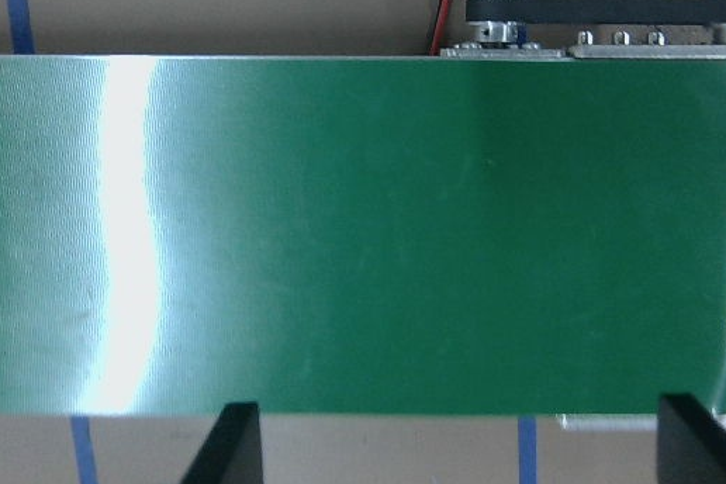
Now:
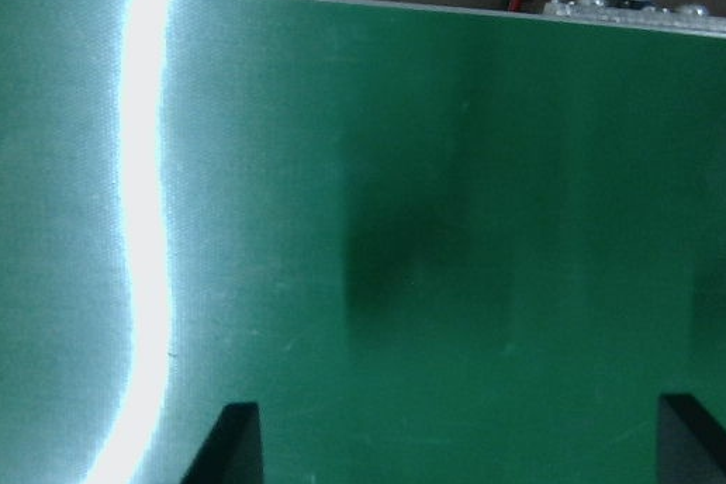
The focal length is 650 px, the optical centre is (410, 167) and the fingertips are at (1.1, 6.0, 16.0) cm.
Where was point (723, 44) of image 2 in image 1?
[549, 65]
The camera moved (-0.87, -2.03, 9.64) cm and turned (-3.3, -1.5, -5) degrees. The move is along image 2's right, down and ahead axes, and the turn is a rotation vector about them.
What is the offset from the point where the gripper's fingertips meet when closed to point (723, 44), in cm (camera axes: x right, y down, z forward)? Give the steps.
In image 1: (549, 65)
Lens distortion: small
With the camera's turn undone = (549, 65) rotated by (3.3, 1.5, 5) degrees = (579, 39)
Shift in x = 579 - 723 = -144 px
Pixels from centre = 579 - 410 = 169 px
Depth = (focal length * move right - pixels from centre * move ahead) / shift = (650 * (-0.87) - 169 * 9.64) / (-144) = (-565.5 - 1629.16) / (-144) = -2194.66 / (-144) = 15.2 cm
Right of the camera = (x - centre x) * depth / focal length = (723 - 410) * 15.2 / 650 = 7.3 cm
Down from the camera = (y - centre y) * depth / focal length = (44 - 167) * 15.2 / 650 = -2.9 cm
Offset = (right, down, depth) - fingertips = (7.3, -2.9, 15.2) - (1.1, 6.0, 16.0) = (6.2, -8.9, -0.8) cm
Between the fingers? no
